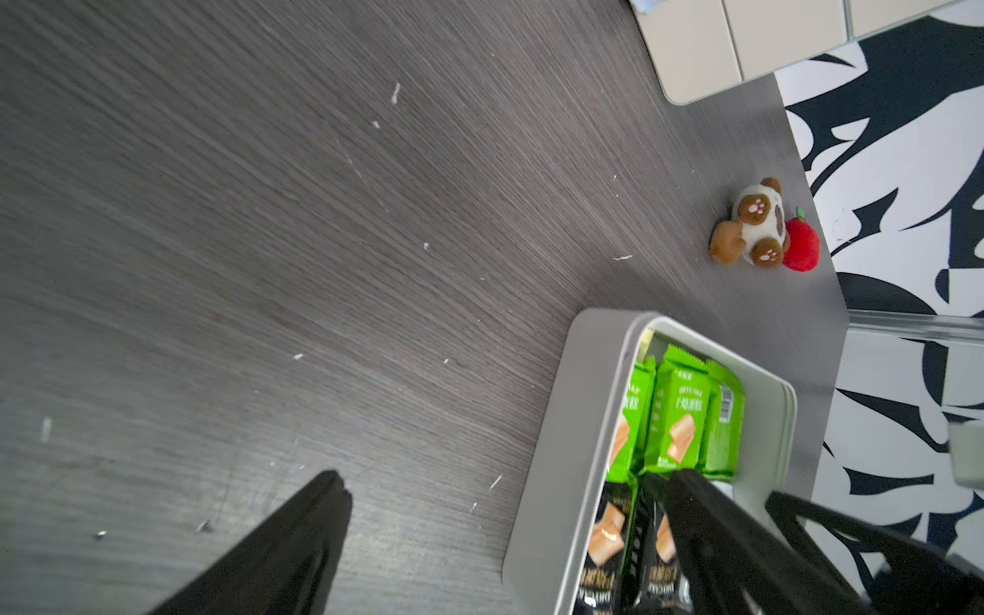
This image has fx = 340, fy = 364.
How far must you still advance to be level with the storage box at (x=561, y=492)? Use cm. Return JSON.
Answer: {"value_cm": 6.4}
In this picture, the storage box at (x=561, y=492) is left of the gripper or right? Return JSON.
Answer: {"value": "right"}
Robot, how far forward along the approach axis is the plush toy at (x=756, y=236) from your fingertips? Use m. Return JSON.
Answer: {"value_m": 0.268}
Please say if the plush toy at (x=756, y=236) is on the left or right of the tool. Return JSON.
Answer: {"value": "right"}
